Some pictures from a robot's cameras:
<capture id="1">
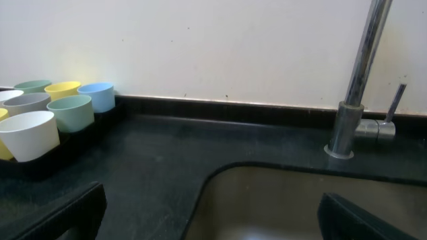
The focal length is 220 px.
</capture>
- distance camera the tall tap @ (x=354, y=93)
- Approximately 0.355 metres.
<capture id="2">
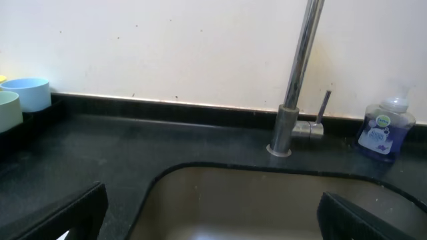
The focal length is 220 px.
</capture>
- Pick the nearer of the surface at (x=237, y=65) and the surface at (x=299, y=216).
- The surface at (x=299, y=216).
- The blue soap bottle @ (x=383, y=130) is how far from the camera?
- Approximately 0.409 metres.
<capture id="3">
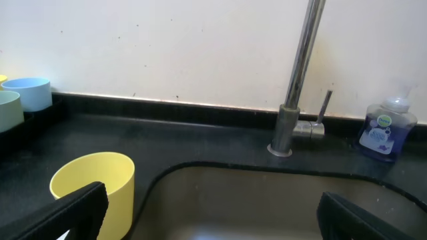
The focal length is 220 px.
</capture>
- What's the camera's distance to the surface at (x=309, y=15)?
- Approximately 0.348 metres.
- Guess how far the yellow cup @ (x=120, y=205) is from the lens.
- Approximately 0.221 metres.
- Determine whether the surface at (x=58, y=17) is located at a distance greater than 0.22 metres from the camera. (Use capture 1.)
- Yes.
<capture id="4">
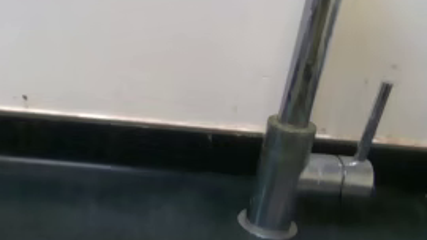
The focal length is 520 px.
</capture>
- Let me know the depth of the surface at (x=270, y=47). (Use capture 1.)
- Approximately 0.434 metres.
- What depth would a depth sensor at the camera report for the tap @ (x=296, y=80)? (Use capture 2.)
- Approximately 0.378 metres.
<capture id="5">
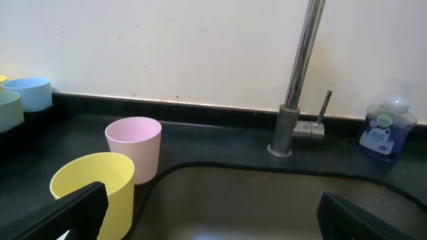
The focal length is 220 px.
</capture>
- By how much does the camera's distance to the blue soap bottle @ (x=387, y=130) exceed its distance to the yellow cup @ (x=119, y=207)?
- Approximately 0.185 metres.
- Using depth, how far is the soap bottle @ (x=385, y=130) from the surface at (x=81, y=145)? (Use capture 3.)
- Approximately 0.572 metres.
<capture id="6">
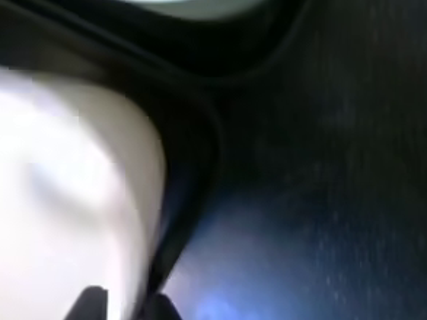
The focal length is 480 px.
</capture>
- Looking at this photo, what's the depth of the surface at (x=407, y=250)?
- Approximately 0.164 metres.
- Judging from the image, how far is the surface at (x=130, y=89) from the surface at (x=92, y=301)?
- Approximately 0.093 metres.
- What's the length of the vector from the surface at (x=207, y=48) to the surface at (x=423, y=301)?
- Approximately 0.106 metres.
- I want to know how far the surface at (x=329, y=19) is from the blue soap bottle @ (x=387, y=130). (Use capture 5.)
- Approximately 0.237 metres.
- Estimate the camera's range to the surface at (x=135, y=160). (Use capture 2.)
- Approximately 0.378 metres.
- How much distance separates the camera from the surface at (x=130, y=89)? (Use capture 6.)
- Approximately 0.166 metres.
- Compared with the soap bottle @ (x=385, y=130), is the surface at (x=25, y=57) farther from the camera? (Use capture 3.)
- Yes.
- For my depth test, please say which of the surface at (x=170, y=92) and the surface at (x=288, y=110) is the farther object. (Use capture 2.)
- The surface at (x=170, y=92).
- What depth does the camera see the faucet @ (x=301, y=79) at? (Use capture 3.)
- Approximately 0.377 metres.
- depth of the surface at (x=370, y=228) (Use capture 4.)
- Approximately 0.473 metres.
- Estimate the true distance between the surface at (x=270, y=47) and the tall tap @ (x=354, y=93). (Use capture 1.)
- Approximately 0.170 metres.
